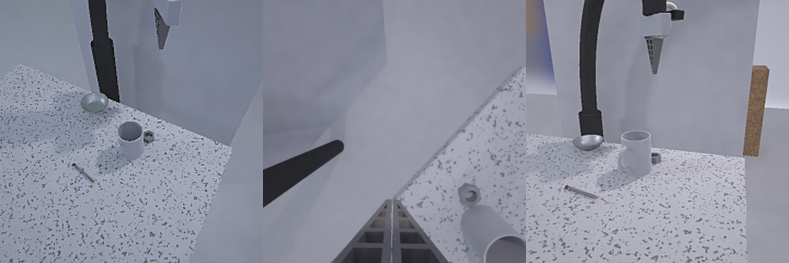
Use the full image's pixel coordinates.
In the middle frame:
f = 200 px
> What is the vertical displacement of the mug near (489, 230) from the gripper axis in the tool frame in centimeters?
Offset is 9.4 centimeters down.
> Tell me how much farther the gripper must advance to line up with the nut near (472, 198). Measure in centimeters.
About 19.7 centimeters, forward only.
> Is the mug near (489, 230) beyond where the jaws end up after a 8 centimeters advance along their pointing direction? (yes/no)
Yes.
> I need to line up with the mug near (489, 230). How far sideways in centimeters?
Around 13.7 centimeters to the right.
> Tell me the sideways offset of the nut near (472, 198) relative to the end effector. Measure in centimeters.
From here, 13.7 centimeters to the right.
